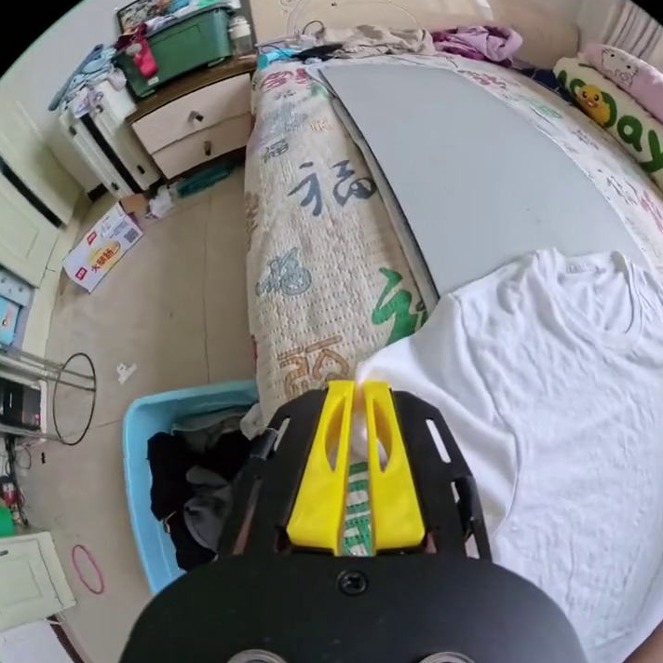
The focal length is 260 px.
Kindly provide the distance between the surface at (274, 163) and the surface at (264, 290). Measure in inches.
10.1 inches
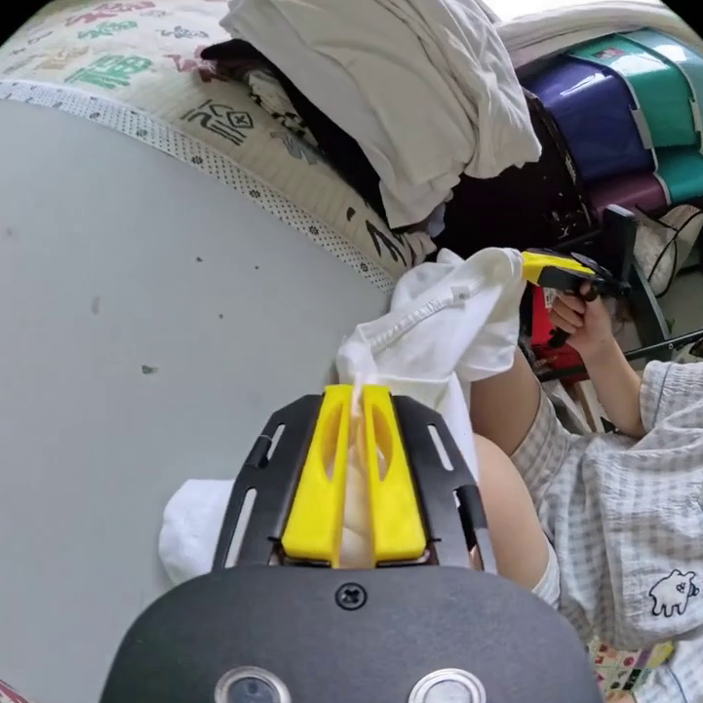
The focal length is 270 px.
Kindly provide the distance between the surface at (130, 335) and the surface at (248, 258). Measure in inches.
4.3 inches
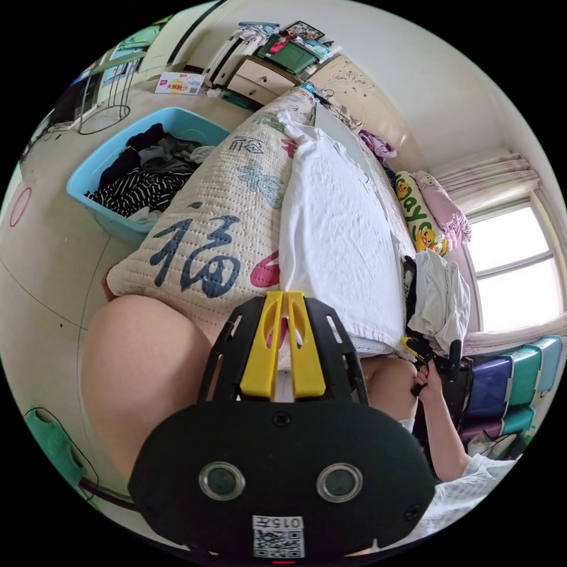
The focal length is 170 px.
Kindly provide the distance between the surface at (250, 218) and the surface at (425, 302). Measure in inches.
27.8 inches
